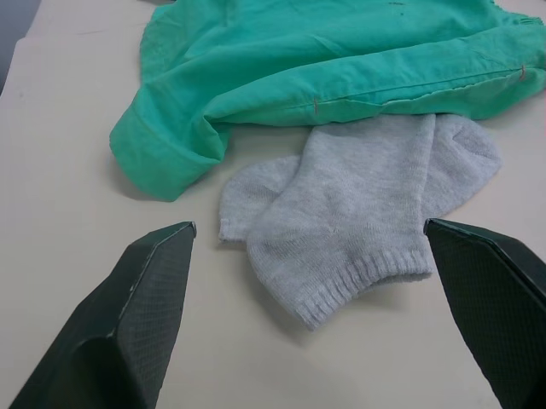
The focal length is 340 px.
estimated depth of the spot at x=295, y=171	216 millimetres
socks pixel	x=359, y=210
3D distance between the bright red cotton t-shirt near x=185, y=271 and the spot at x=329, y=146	no bright red cotton t-shirt in this image
